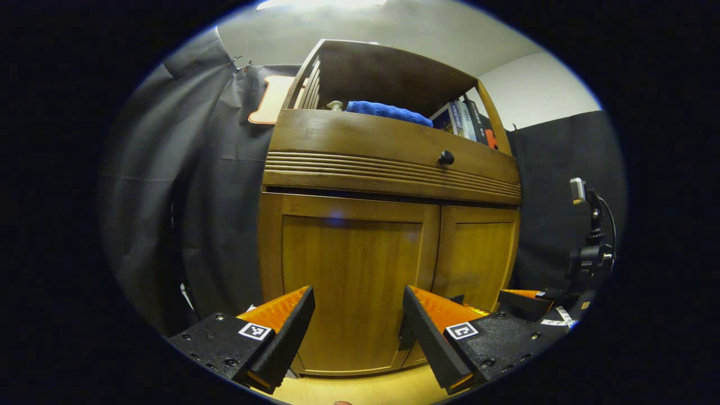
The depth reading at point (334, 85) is 55.4 centimeters.
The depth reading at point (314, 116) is 23.6 centimeters.
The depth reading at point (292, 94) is 24.7 centimeters.
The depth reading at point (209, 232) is 41.2 centimeters.
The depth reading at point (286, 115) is 22.7 centimeters.
